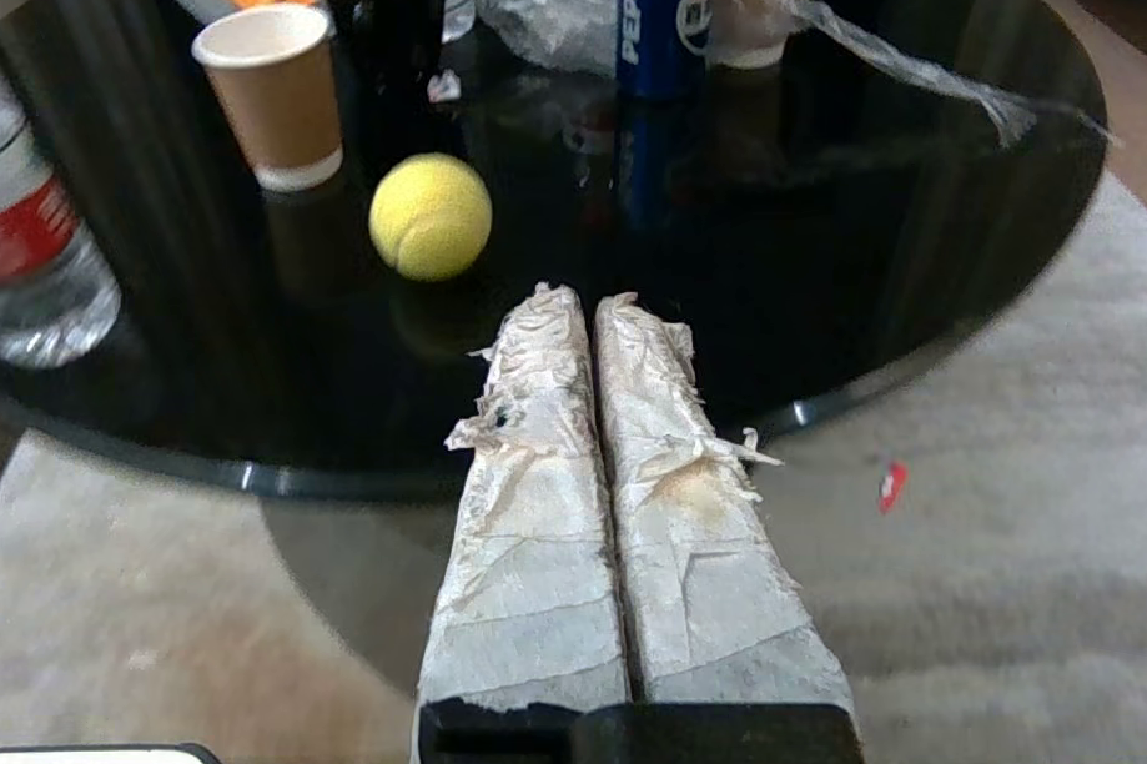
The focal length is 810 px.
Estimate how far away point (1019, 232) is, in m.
0.45
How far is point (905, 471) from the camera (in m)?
0.84
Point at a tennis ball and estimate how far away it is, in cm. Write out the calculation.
Pixel: (433, 205)
Edges: (430, 154), (430, 280)
Apparent size = 280 − 154 = 126 px
Real size ≈ 6.6 cm
Distance = focal length × real size / apparent size = 810 × 6.6 / 126 = 42.4 cm
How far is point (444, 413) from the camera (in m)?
0.38
